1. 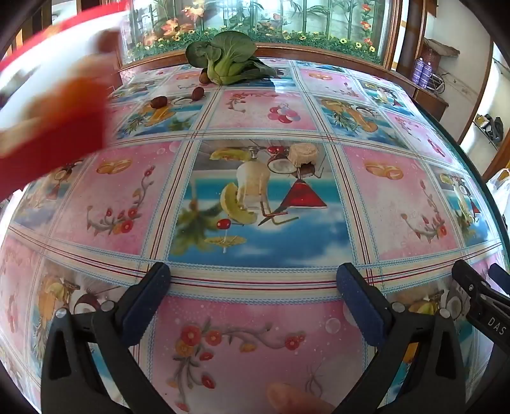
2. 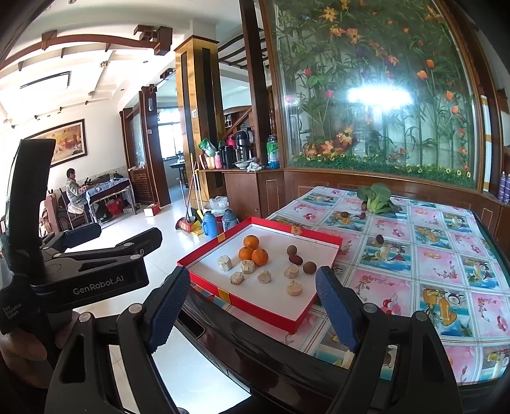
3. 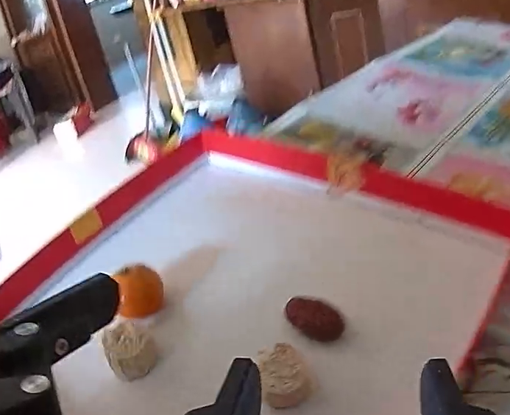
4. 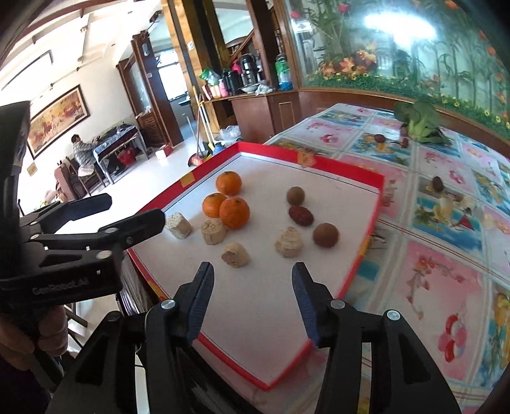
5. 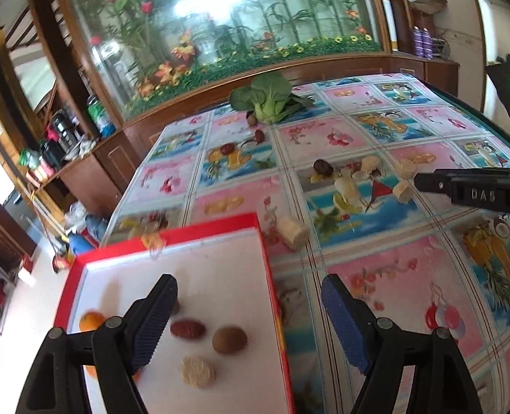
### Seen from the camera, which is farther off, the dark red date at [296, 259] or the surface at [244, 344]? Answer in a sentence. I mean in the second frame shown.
Depth comparison of the dark red date at [296, 259] and the surface at [244, 344]: the farther is the dark red date at [296, 259].

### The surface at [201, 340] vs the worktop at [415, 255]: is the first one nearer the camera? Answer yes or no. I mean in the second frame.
Yes

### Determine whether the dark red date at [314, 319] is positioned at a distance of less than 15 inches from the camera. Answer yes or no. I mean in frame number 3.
Yes

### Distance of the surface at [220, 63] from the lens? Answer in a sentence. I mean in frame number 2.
The distance from the camera to the surface at [220, 63] is 128.6 inches.

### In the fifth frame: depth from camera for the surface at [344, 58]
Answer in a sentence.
The camera sees the surface at [344, 58] at a depth of 41.3 inches.

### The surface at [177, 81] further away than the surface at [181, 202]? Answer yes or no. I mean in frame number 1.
Yes

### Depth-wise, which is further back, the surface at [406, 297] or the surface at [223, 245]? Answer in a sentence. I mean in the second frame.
From the camera's viewpoint, the farther of the surface at [406, 297] and the surface at [223, 245] is the surface at [223, 245].

